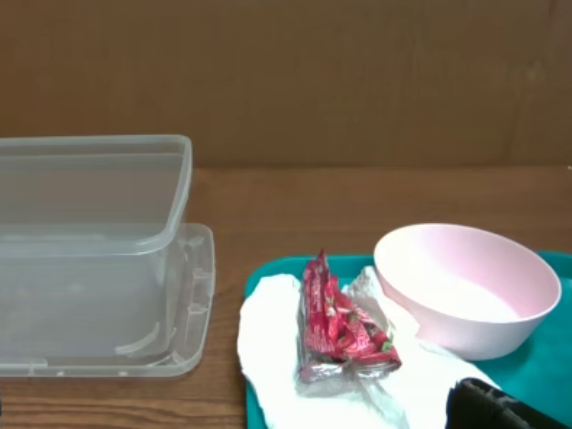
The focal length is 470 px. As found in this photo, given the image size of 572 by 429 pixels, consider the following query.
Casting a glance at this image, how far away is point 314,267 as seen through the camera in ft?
1.236

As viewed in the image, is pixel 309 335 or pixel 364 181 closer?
pixel 309 335

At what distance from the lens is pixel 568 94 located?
23.97 inches

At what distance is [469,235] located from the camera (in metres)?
0.388

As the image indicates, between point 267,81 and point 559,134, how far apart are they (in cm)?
37.2

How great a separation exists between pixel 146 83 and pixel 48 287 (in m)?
0.357

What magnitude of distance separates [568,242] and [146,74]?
1.586 ft

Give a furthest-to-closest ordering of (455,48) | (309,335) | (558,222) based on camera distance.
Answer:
(455,48) → (558,222) → (309,335)

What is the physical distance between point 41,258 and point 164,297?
78 mm

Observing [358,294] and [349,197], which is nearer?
[358,294]

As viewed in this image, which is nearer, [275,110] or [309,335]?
[309,335]

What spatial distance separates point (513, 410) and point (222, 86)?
1.759 ft

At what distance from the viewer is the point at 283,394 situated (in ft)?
0.905

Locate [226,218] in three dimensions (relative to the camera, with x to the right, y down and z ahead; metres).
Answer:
(-0.065, 0.004, 0.499)

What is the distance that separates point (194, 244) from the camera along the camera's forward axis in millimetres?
439

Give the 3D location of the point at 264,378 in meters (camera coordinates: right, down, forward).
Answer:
(-0.014, 0.099, 0.280)

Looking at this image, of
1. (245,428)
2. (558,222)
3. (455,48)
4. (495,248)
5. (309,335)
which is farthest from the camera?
(455,48)

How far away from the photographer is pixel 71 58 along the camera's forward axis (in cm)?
54.3

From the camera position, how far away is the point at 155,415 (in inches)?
10.98

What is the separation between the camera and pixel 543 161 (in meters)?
0.651

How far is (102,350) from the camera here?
1.006 ft

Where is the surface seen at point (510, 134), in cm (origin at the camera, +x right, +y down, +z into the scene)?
(27.6, -10.0, 62.7)

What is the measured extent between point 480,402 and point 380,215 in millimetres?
435
